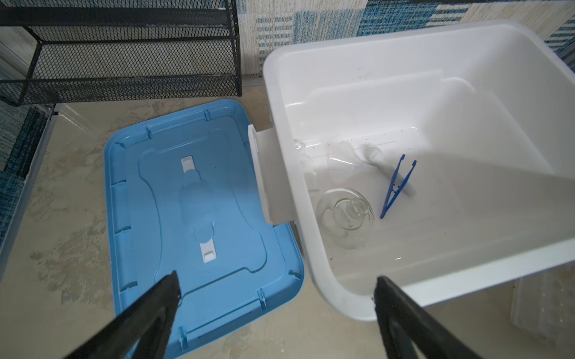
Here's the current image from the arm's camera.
If the image were cropped to keep only x >= width / 2, would the white pestle at 375,155 be cut out? No
If the image were mirrored left-to-right, which side would the dark blue tweezers at 398,186 be on relative to the blue lid at 202,202, left or right? Left
Would 'it's to the right of the dark blue tweezers at 398,186' be a correct hint for locating the blue lid at 202,202 in this photo? No
Would a small pan to the left move the white pestle at 375,155 closer to the edge of the picture? Yes
